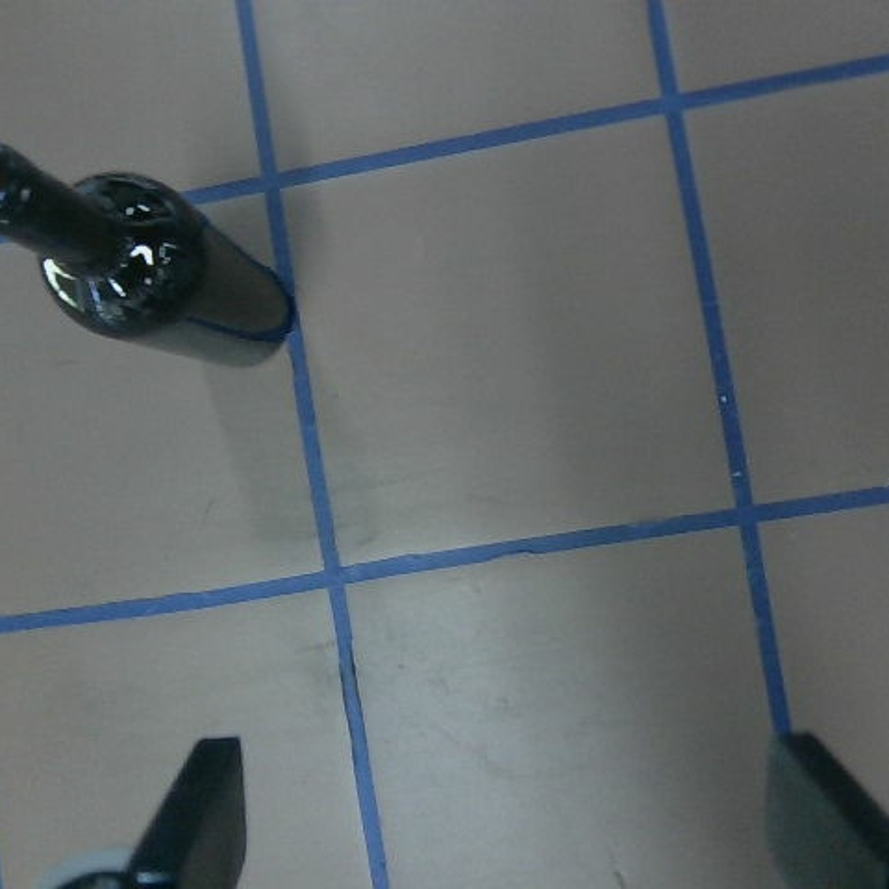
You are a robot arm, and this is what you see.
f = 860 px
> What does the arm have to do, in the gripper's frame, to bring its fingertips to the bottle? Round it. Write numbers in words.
Left: five inches / up: four inches / forward: eight inches.
